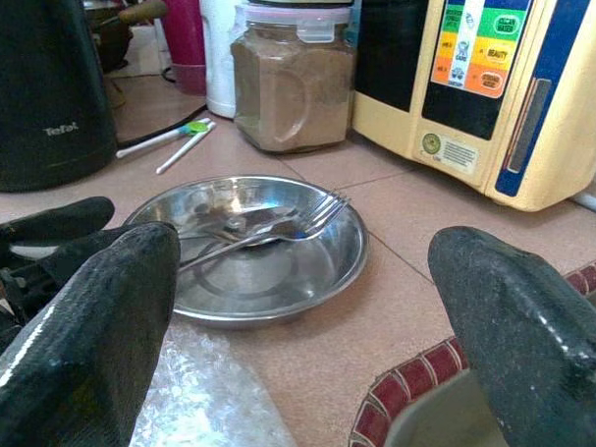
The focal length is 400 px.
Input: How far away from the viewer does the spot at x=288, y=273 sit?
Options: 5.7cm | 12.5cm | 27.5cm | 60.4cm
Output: 27.5cm
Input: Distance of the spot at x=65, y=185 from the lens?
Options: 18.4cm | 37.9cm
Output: 37.9cm
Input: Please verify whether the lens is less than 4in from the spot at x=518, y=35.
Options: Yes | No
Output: No
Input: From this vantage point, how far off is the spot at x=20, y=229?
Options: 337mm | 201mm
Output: 201mm
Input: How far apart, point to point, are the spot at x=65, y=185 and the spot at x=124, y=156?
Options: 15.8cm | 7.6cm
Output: 7.6cm
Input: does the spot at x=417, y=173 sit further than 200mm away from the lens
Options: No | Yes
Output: Yes
